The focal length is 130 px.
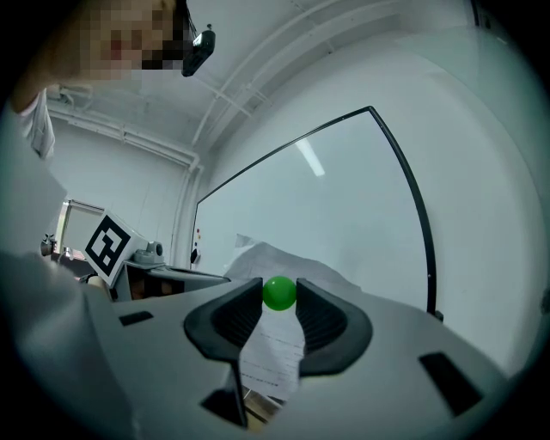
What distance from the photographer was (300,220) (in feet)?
1.15

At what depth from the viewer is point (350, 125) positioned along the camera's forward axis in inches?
12.00

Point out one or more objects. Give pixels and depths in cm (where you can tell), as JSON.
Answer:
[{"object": "small green ball magnet", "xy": [278, 293], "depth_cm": 9.9}, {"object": "sheet", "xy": [274, 358]}]

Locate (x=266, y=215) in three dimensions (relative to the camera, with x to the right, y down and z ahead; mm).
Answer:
(-33, -9, 433)

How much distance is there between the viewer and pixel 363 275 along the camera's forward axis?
0.23m

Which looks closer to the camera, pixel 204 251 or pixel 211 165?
pixel 204 251

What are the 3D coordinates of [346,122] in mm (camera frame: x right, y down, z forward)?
(211, -288, 312)

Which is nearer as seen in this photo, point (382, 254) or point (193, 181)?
point (382, 254)

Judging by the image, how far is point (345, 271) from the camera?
0.26 meters

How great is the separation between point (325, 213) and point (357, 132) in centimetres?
25.0

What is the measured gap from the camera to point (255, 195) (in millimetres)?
489

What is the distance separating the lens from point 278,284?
103 millimetres

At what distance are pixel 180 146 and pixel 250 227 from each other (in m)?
2.12

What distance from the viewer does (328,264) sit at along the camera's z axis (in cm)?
28.1

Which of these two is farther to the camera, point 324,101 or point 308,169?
point 324,101

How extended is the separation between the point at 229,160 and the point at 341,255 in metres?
1.86

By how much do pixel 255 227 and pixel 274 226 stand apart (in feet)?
0.28

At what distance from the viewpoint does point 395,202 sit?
0.21 m
